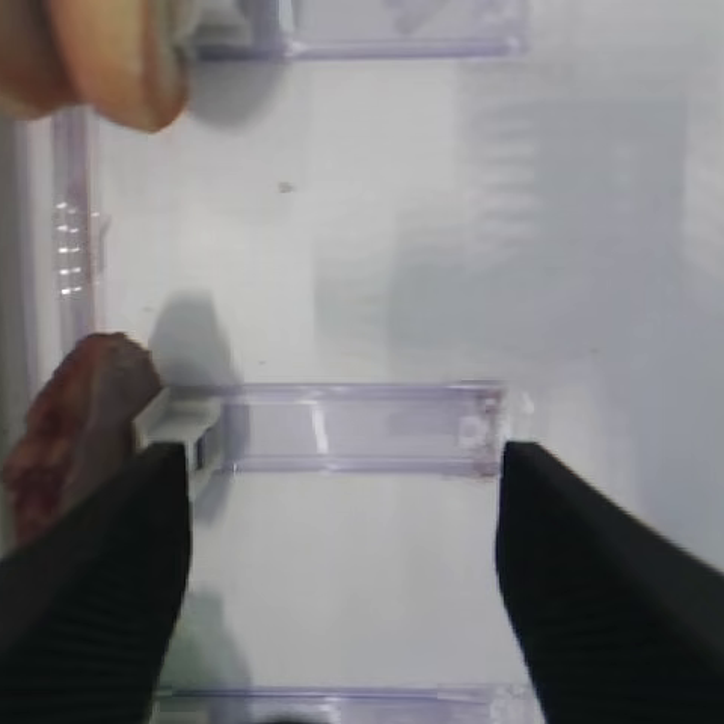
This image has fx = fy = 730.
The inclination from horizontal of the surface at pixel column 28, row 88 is 75°.
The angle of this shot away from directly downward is 14°.
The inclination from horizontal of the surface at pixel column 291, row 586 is 0°.
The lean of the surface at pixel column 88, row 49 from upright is 52°.
